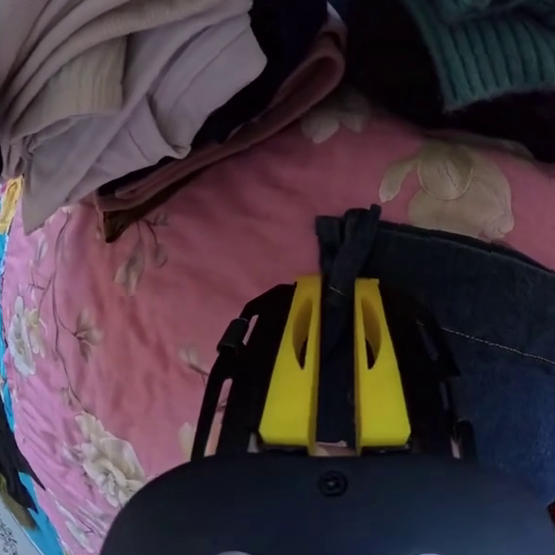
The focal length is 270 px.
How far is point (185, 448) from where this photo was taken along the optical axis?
24.5 centimetres

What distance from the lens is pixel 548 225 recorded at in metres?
0.145

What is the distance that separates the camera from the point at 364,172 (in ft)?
0.665

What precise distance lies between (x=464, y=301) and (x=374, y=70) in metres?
0.185

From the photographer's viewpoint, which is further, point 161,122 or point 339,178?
point 339,178

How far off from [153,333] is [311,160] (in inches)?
9.03

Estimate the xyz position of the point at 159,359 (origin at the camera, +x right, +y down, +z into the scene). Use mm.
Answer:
(-125, 83, 261)

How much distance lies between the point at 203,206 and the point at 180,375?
164 millimetres

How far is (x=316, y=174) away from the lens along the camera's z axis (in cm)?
21.7

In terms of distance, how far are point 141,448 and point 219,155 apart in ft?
1.116

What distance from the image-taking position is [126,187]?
25.7 cm

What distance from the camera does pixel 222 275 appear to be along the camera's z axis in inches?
9.41

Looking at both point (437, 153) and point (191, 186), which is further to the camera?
point (191, 186)

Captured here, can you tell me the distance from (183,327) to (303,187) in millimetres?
170

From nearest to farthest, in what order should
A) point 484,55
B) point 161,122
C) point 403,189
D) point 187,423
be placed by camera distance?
1. point 484,55
2. point 161,122
3. point 403,189
4. point 187,423

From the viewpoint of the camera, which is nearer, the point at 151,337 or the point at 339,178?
the point at 339,178

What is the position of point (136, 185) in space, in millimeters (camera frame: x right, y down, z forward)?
(-153, -93, 256)

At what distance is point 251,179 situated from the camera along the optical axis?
0.783ft

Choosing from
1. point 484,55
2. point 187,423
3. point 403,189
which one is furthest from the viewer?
point 187,423

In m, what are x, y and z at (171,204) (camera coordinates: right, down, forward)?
(-0.114, -0.075, 0.271)

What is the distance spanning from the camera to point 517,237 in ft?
0.512

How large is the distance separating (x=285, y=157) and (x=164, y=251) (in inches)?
5.96

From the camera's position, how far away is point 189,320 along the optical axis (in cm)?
24.8
